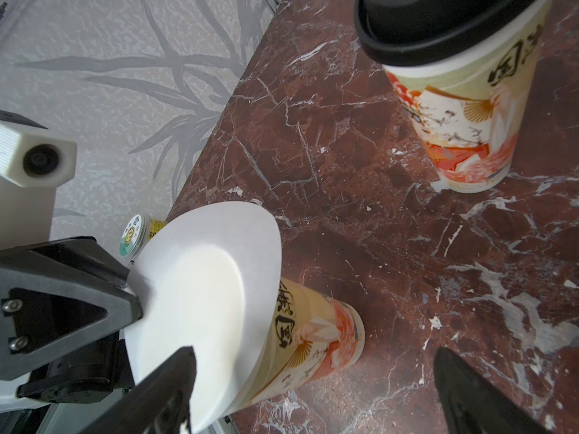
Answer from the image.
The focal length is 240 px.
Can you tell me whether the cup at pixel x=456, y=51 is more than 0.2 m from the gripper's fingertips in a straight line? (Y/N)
N
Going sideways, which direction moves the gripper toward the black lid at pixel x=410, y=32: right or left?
right
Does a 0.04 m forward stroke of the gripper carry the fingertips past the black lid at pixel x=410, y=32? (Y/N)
N
